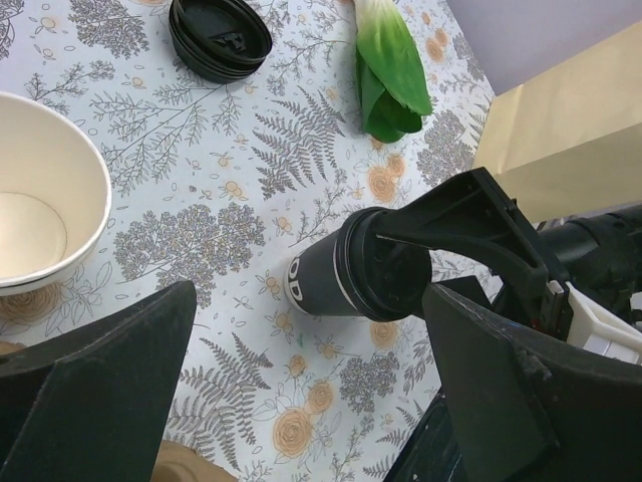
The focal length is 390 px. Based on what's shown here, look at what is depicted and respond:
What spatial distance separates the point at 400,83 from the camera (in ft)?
1.416

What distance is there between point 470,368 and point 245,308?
26.4 cm

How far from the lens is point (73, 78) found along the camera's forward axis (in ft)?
1.005

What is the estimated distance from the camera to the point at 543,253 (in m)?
0.240

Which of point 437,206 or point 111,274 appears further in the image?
point 111,274

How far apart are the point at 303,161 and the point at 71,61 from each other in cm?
21.9

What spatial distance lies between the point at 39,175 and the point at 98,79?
0.134 meters

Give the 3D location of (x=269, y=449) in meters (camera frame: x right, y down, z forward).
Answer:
(-0.037, 0.175, 0.335)

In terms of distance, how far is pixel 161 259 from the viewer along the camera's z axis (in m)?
0.316

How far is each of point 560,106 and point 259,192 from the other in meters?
0.434

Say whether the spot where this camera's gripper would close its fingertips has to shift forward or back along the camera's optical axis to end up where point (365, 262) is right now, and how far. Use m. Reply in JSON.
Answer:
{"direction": "forward", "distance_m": 0.127}

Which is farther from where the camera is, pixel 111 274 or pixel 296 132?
pixel 296 132

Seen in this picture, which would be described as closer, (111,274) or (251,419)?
(111,274)

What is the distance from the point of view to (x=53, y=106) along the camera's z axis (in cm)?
29.5

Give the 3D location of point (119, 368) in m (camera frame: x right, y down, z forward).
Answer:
(-0.046, 0.029, 0.093)

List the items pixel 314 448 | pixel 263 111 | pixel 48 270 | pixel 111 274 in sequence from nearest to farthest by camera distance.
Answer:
pixel 48 270
pixel 111 274
pixel 314 448
pixel 263 111

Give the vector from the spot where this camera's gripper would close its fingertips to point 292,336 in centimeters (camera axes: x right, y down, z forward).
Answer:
(-1.8, 6.8, 22.0)

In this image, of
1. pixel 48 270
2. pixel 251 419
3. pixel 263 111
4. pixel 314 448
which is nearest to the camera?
pixel 48 270

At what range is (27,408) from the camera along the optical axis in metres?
0.063

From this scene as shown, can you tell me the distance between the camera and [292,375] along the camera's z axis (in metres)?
0.361

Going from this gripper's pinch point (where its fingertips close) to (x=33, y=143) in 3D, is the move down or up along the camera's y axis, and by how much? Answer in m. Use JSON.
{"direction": "up", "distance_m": 0.068}

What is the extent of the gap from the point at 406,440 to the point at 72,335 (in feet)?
1.350

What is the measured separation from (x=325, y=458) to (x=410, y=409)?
120 mm

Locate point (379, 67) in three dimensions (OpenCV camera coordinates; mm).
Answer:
(73, -194, 430)

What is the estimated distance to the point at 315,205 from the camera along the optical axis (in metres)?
0.416

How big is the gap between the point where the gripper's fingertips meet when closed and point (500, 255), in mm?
129

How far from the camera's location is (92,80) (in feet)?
1.030
